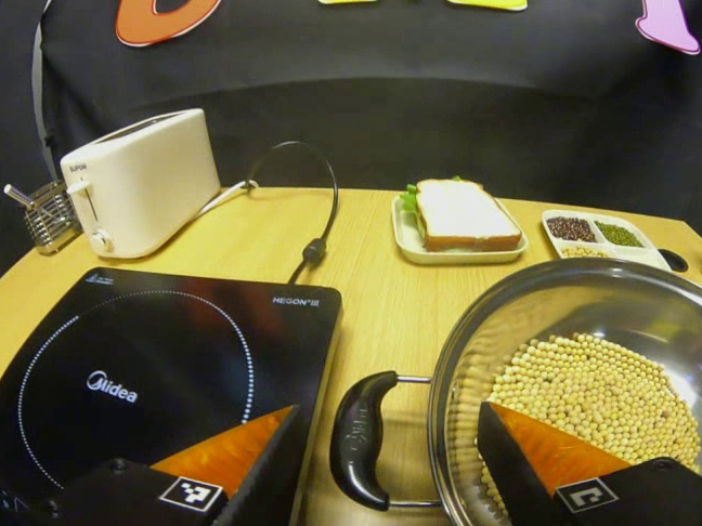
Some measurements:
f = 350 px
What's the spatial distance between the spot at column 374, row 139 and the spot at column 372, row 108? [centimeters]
About 5.9 centimeters
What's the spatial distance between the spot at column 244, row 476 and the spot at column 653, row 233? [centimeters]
About 57.4 centimeters
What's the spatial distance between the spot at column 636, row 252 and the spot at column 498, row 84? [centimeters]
About 36.3 centimeters
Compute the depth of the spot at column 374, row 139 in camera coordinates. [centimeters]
About 54.0 centimeters
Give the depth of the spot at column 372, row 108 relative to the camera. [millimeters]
About 509 millimeters
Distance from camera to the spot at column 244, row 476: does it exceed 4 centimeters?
Yes
